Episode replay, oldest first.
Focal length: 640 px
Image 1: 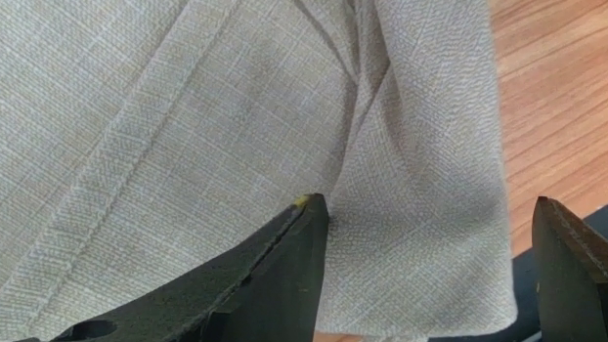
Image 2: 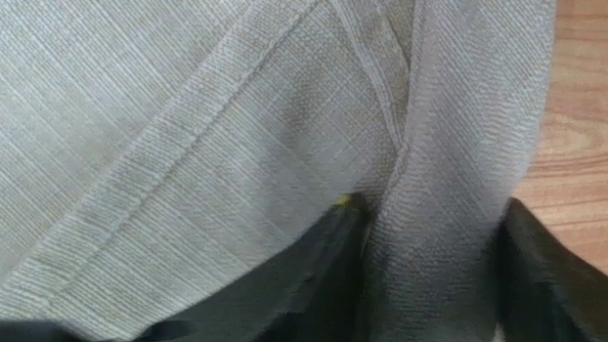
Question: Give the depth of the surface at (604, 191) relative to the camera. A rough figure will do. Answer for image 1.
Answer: It's roughly 18 centimetres from the lens.

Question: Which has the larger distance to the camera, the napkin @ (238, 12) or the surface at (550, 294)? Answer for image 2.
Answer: My answer is the napkin @ (238, 12).

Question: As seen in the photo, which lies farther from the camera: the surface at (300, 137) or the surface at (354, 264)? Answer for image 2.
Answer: Farther: the surface at (300, 137)

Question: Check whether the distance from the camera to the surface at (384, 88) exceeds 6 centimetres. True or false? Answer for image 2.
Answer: True.

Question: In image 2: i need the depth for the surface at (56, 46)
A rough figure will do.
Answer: I'd say 15 centimetres.

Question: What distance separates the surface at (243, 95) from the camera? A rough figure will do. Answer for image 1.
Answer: 17 centimetres from the camera.

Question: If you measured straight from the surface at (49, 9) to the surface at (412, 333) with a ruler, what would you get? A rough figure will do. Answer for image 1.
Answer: I'd say 12 centimetres.

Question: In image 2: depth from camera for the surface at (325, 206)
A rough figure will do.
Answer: Its depth is about 16 centimetres.

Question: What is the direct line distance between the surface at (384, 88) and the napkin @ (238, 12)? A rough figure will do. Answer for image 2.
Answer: Estimated: 4 centimetres.

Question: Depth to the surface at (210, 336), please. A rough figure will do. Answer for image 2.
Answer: The camera is 8 centimetres from the surface at (210, 336).

